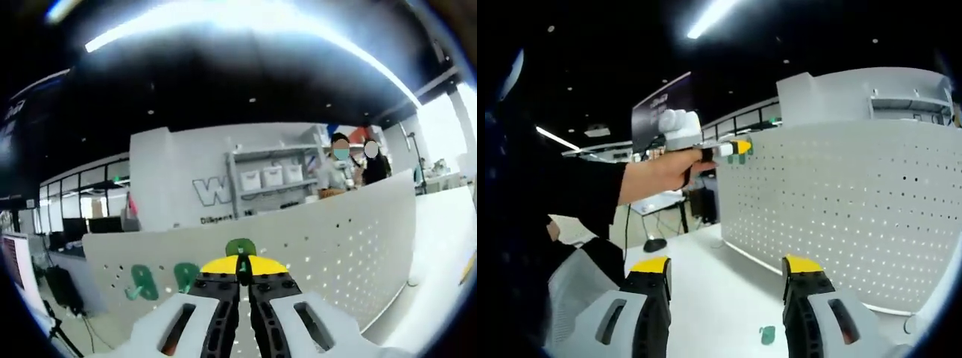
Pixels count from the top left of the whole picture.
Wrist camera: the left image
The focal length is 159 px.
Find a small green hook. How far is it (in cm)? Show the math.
Pixel: (240, 247)
Opposite edges: (225, 246), (255, 246)
Size in pixels = 255 - 225 = 30 px
Real size ~ 2.3 cm
Distance from the camera = focal length * real size / size in pixels = 159 * 2.3 / 30 = 12.2 cm
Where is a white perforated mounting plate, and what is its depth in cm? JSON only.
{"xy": [335, 239], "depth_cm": 16.3}
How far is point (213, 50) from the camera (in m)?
1.314
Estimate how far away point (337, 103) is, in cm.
248.0
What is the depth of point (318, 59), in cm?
150.5
